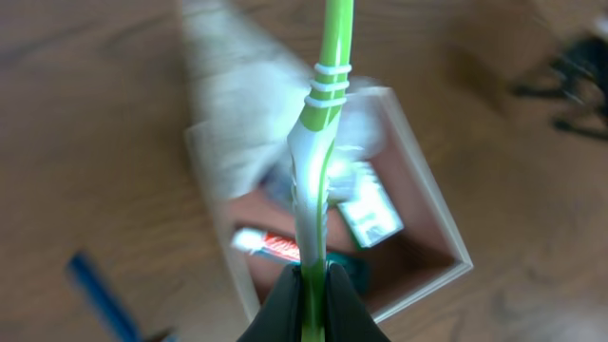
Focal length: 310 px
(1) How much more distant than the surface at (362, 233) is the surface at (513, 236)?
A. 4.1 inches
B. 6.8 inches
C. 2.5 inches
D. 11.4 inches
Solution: A
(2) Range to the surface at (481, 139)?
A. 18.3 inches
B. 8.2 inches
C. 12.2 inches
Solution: A
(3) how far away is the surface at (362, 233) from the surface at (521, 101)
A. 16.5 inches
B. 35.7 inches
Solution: A
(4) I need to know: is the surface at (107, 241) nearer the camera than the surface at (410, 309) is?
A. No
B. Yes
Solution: B
